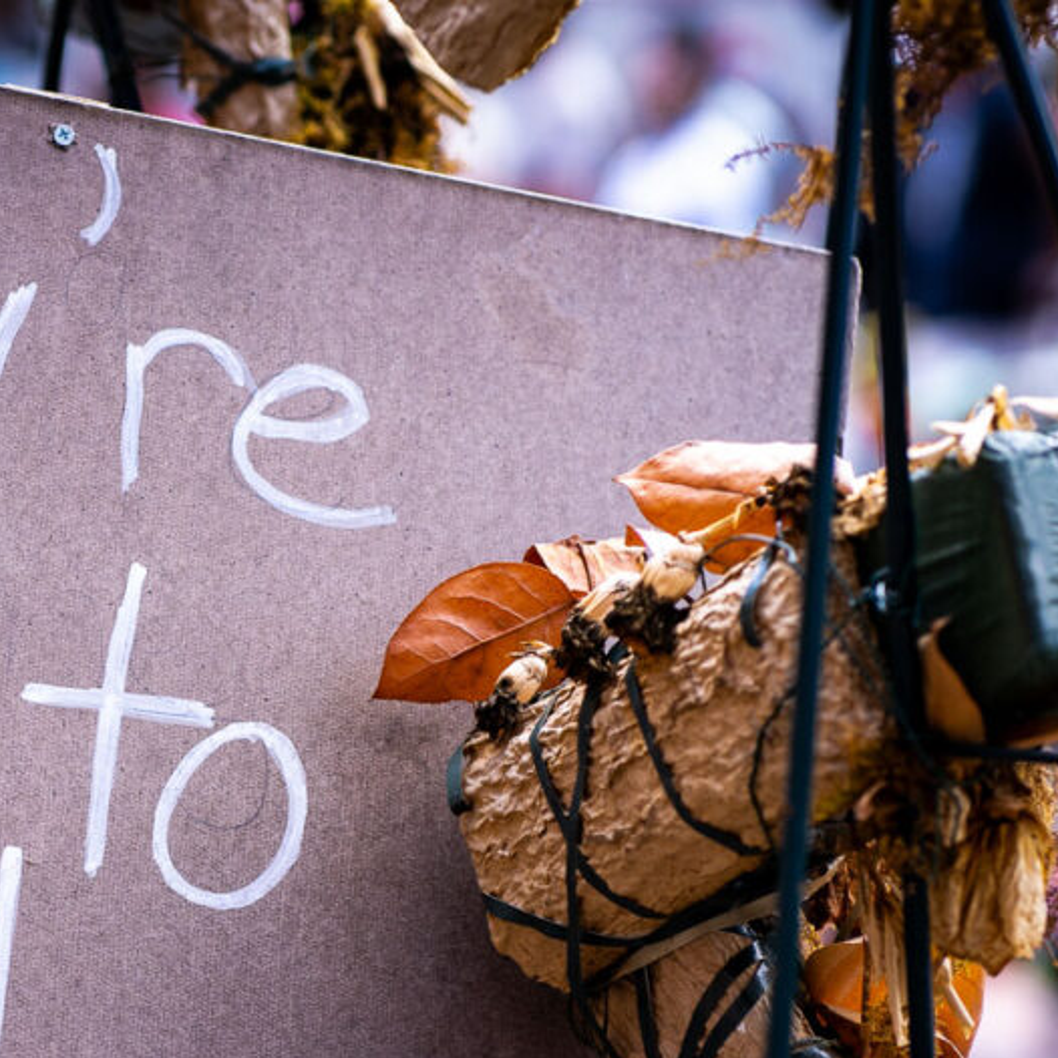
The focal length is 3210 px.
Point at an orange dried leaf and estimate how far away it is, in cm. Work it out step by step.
Location: (717, 483)
Edges: (630, 495), (847, 467)
Size in pixels = √((847 − 630)² + (495 − 467)²) = 219 px
Actual size ≈ 6.6 cm
Distance = focal length × actual size ÷ size in pixels = 3210 × 6.6 ÷ 219 = 96.7 cm
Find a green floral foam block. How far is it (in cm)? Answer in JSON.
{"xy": [1050, 578], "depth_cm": 82.6}
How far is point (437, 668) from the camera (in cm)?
100.1
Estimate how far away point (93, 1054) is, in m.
1.000
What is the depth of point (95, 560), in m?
1.015
